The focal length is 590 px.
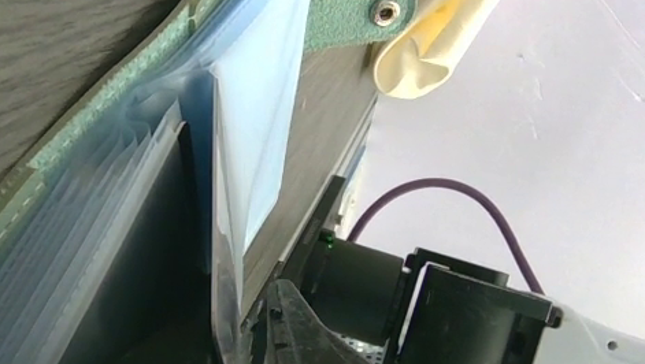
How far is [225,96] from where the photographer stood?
113mm

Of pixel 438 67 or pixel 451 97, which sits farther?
pixel 451 97

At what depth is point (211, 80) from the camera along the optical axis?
10.4cm

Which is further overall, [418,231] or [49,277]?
[418,231]

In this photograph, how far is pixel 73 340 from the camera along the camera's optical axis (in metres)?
0.081

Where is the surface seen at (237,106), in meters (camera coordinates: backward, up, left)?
(-0.124, 0.016, 0.018)

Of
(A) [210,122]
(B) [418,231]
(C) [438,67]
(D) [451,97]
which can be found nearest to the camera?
(A) [210,122]

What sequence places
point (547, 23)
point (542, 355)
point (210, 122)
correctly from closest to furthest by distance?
point (210, 122) < point (542, 355) < point (547, 23)

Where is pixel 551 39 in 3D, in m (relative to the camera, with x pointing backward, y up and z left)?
(-0.604, 0.137, -0.217)

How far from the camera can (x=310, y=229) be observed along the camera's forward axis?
397 mm

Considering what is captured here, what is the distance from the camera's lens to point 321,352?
0.292ft

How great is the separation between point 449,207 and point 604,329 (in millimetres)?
349

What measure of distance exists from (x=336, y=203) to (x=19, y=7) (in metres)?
0.389

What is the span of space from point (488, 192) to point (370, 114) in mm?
161

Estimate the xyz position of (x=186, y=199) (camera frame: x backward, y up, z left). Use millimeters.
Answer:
(-112, -3, 26)

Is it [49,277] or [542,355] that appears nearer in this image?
[49,277]

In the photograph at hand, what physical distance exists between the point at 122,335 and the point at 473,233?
0.648m

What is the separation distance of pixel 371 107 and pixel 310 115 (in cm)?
37.2

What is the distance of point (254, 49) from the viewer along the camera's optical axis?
0.125 meters

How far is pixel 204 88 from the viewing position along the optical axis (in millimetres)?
104

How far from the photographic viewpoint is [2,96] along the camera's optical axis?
0.235 feet

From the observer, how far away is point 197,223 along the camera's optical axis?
0.120m

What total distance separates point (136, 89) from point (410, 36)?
37.1 centimetres
